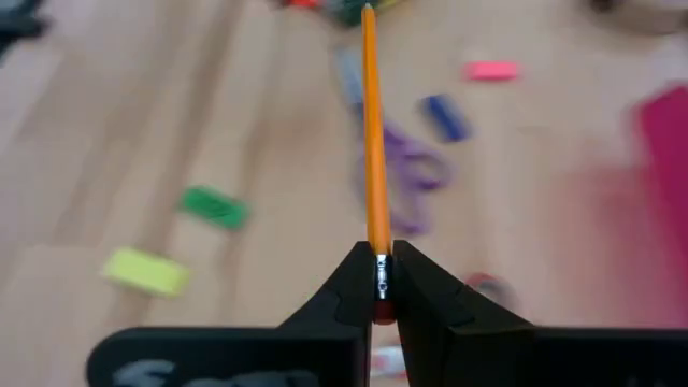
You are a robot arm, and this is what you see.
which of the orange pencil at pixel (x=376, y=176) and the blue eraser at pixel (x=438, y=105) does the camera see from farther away The blue eraser.
